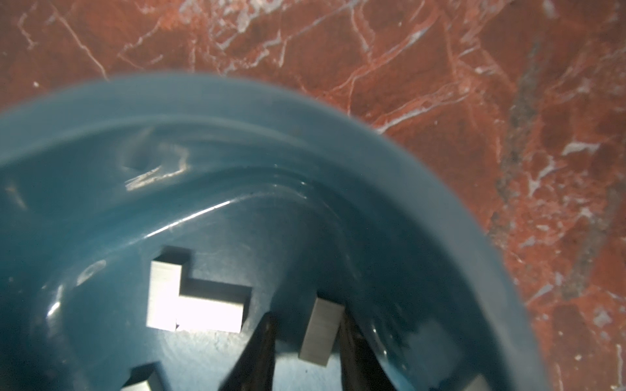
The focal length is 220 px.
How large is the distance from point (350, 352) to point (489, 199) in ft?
0.27

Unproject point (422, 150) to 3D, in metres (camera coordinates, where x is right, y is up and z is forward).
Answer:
(0.050, 0.018, 0.093)

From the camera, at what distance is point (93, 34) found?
3.46 inches

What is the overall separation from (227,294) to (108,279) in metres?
0.05

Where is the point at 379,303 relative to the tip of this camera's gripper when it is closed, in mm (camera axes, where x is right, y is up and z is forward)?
(34, 7, 2)

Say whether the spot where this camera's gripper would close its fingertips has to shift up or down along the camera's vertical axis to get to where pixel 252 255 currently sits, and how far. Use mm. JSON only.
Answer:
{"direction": "up", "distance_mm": 28}

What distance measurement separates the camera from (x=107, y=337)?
0.317 ft

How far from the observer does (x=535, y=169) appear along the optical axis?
0.09 meters

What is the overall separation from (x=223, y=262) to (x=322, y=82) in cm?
8.1

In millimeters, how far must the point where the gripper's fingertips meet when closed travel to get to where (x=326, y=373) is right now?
25

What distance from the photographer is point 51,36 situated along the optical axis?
8.8 cm

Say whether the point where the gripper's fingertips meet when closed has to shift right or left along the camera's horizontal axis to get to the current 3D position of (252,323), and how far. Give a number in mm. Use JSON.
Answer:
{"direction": "left", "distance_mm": 21}

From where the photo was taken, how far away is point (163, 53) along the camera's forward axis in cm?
8.9

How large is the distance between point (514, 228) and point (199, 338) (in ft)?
0.47

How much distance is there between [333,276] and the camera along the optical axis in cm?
9.3

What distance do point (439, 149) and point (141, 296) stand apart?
139 millimetres

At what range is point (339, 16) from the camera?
0.286ft

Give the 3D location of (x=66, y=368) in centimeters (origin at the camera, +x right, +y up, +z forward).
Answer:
(-10.5, -7.1, 9.7)

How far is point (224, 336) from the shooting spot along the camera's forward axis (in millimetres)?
95

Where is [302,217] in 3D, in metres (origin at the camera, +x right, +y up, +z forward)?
(-0.001, -0.008, 0.091)

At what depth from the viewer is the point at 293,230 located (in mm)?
91

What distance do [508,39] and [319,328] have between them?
0.13 meters
